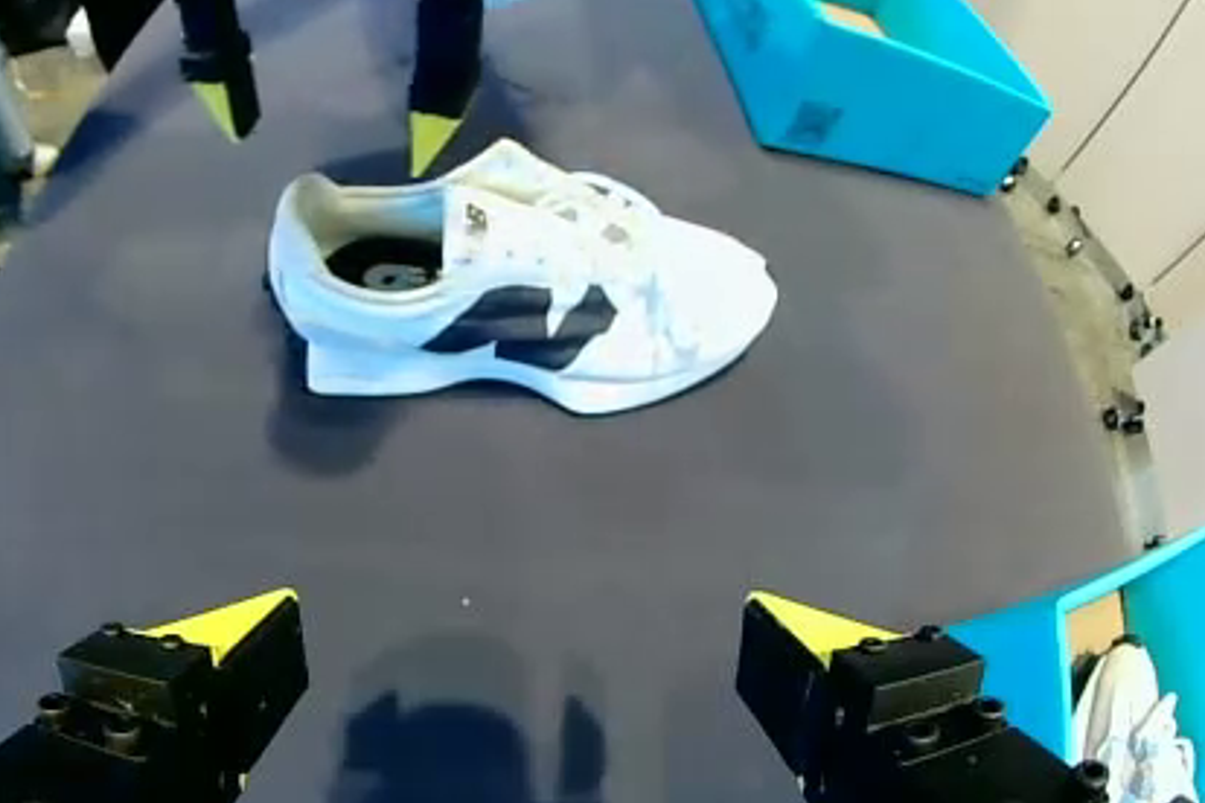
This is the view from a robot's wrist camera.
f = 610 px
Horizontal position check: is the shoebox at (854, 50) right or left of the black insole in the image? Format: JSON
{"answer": "right"}
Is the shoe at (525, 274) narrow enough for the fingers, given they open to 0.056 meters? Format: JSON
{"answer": false}
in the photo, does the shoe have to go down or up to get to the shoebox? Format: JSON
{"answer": "up"}
